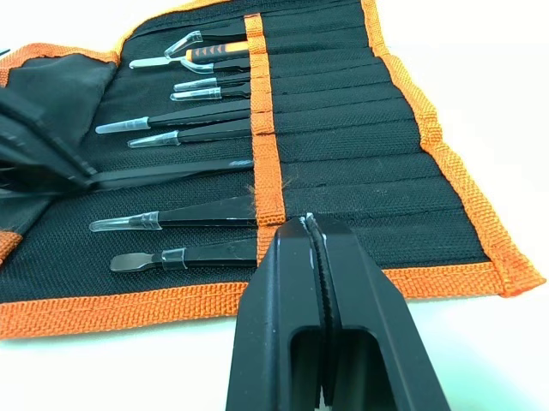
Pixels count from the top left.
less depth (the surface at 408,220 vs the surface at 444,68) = surface at 408,220
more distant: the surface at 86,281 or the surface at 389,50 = surface at 389,50
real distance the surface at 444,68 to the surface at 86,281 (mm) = 199
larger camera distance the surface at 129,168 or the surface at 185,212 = surface at 129,168
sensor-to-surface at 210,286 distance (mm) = 107
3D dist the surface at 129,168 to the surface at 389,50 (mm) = 157
